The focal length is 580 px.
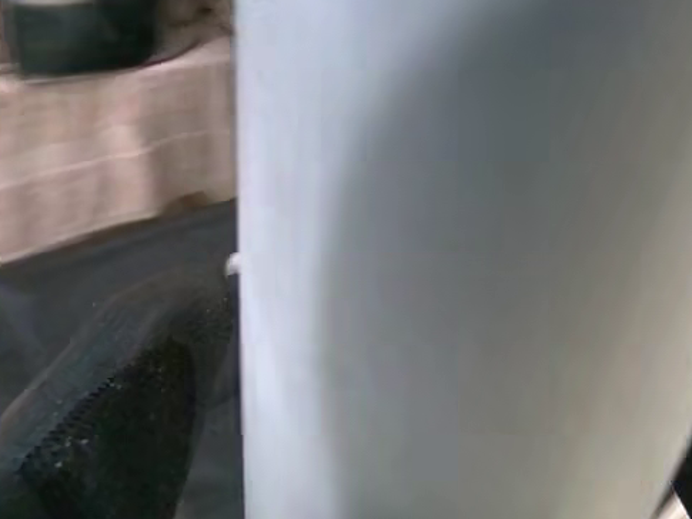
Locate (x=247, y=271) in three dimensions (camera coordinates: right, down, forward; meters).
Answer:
(-0.010, 0.001, 0.058)

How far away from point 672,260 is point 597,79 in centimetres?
1.7

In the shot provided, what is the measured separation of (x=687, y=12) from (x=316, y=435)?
4.8cm

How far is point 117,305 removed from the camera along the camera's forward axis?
0.074 metres

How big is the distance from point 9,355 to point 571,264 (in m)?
0.345

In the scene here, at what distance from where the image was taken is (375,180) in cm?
4.4

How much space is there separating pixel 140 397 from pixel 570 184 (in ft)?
0.170

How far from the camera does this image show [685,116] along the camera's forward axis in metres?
0.039

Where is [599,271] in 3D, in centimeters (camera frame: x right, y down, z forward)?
(2.0, 0.1, 4.5)

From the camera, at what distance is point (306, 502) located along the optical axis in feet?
0.205

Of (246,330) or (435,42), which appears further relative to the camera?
(246,330)

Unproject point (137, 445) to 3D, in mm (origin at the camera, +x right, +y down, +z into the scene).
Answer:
(-24, 21, 68)

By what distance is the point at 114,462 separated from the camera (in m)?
0.065

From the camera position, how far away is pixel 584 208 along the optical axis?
4.2cm

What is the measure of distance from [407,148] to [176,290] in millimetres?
46

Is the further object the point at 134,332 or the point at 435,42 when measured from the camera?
the point at 134,332

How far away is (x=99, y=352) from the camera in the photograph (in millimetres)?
66

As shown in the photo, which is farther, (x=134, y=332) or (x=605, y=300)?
(x=134, y=332)

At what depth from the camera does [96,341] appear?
2.66 inches

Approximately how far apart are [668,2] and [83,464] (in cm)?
6.5

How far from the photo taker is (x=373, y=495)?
2.35 inches
